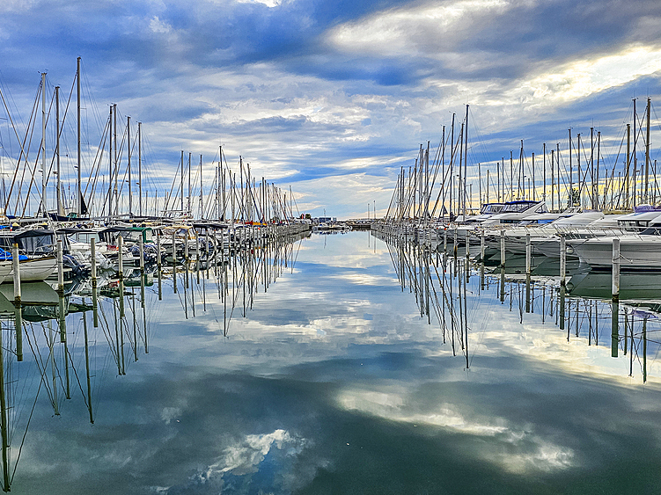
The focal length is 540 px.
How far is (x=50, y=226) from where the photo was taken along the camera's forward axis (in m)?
31.2

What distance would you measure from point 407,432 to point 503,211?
48.8 meters

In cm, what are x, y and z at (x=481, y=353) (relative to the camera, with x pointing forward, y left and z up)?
(1178, -329, -233)

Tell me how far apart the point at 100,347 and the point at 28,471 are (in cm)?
677

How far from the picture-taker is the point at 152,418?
26.2ft

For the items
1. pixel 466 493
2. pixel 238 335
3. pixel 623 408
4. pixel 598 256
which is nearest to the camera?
pixel 466 493

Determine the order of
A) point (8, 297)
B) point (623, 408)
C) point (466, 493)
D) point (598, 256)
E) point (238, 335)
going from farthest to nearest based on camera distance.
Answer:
1. point (598, 256)
2. point (8, 297)
3. point (238, 335)
4. point (623, 408)
5. point (466, 493)

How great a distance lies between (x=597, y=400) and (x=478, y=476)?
12.0 ft

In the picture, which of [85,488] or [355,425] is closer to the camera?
[85,488]

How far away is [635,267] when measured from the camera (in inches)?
983

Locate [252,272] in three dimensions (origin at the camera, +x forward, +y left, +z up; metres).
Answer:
(30.23, 4.37, -1.38)

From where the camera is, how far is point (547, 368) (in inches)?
414

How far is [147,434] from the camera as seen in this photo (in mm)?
7382

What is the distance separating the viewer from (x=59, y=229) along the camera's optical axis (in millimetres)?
26418

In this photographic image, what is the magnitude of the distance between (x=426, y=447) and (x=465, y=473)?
0.77 m

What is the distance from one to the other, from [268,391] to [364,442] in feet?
8.49

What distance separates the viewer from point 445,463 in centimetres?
637

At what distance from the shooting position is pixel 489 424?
298 inches

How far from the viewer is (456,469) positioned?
6.22 metres

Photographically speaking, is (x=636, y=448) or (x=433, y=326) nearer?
(x=636, y=448)

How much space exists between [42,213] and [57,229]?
11.5 m

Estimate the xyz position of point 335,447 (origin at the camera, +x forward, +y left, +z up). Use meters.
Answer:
(6.82, -0.07, -2.53)

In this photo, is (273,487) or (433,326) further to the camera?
(433,326)
